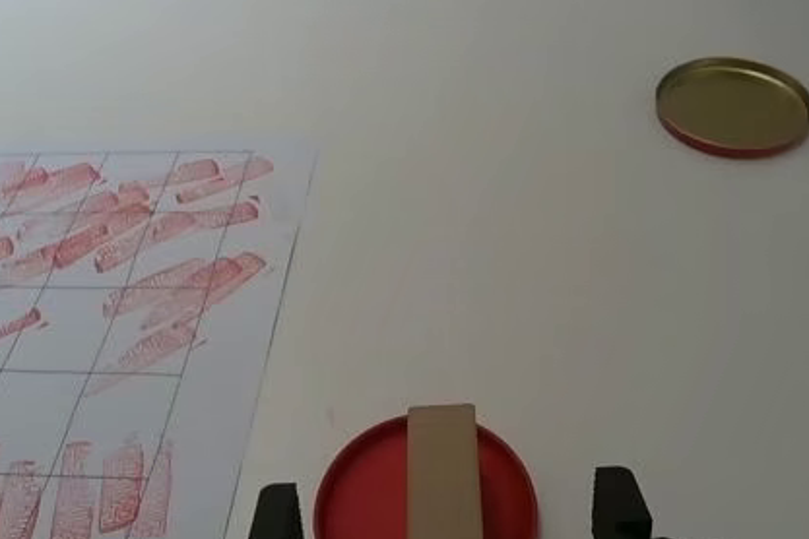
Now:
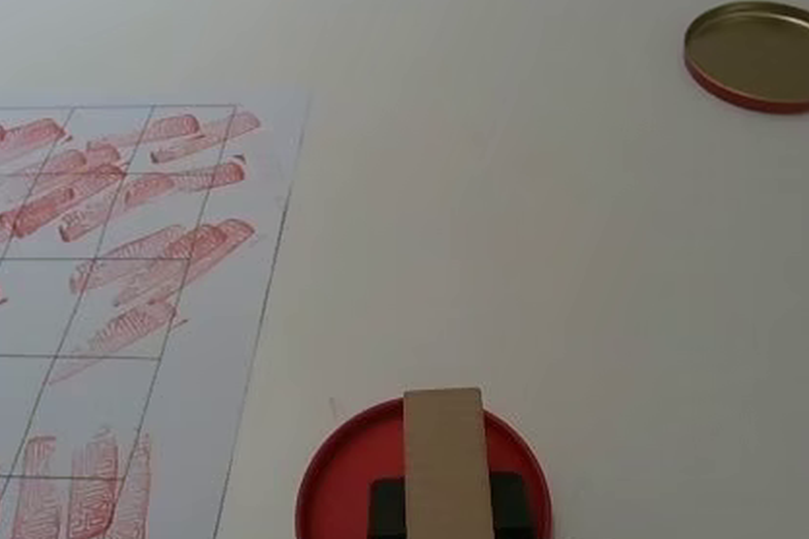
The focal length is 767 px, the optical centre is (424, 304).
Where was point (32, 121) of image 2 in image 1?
[71, 165]
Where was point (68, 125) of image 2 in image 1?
[103, 168]
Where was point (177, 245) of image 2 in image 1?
[198, 276]
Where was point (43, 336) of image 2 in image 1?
[80, 355]
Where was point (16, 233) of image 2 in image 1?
[56, 265]
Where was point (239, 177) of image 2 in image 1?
[254, 215]
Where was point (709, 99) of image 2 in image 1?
[678, 147]
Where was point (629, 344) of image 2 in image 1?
[596, 364]
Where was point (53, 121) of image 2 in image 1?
[89, 165]
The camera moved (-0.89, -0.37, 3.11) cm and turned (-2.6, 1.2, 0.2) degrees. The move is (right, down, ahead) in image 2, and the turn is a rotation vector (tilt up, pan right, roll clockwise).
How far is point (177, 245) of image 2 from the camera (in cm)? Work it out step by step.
In image 1: (198, 276)
Lens distortion: small
Without the rotation = (198, 276) rotated by (2.6, -1.2, -0.2) degrees = (180, 242)
Disparity in x = 180 - 177 = 3 px, too small to triangulate
Depth by eye ≈ 26.1 cm
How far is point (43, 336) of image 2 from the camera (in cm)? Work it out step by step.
In image 1: (80, 355)
Lens distortion: small
Without the rotation = (80, 355) rotated by (2.6, -1.2, -0.2) degrees = (61, 322)
Disparity in x = 61 - 43 = 18 px
Pixels from centre = 61 - 424 = -363 px
Depth = (focal length × move right - pixels from centre × move ahead) / disparity = (767 × (-0.89) - (-363) × 3.11) / 18 = (-682.63 - (-1128.93)) / 18 = 446.3 / 18 = 24.8 cm
